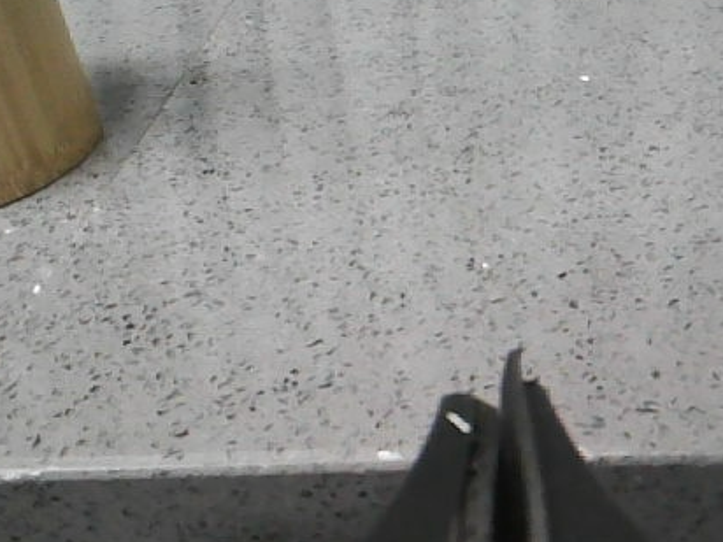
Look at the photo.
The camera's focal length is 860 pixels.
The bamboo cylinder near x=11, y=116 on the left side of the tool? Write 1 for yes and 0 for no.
1

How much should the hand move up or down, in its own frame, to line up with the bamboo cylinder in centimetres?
The bamboo cylinder is 1.2 centimetres up.

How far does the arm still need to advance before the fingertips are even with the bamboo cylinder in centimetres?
14.3 centimetres along the approach axis.

